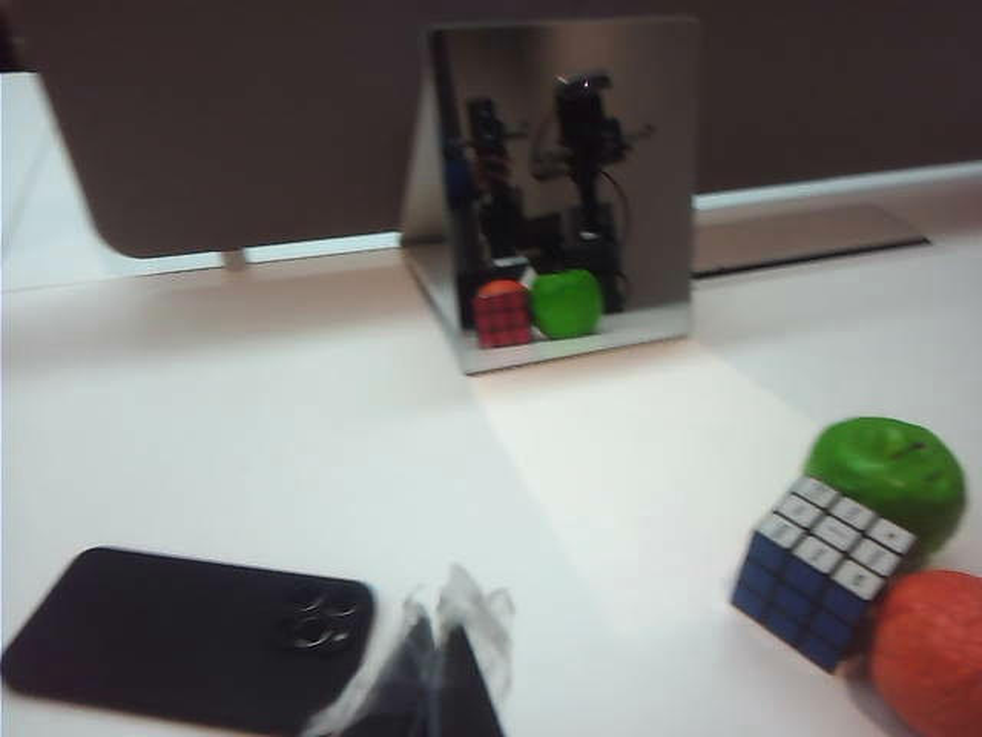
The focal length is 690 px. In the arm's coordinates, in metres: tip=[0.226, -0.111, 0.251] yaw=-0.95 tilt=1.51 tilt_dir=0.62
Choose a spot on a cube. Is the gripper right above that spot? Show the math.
Cube: pixel (820, 571)
Going straight down, the gripper lands: below the picture
Offset right in the picture ≈ 0.153 m
Offset up in the picture ≈ 0.164 m
Picture right, in the arm's axes = (cos(yaw), sin(yaw)) = (cos(-0.95), sin(-0.95)) = (0.582, -0.813)
Picture up, in the arm's axes = (-sin(yaw), cos(yaw)) = (0.813, 0.582)
Move = offset right × picture right + offset up × picture up = 0.153 × (0.582, -0.813) + 0.164 × (0.813, 0.582) = (0.222, -0.029) m
Target = tip + move = (0.226, -0.111) + (0.222, -0.029) = (0.448, -0.140) m
Distance to move = √(0.222² + (-0.029)²) = 0.224 m
Lined up (within 0.02 m)? 0.224 ≥ 0.02, so no
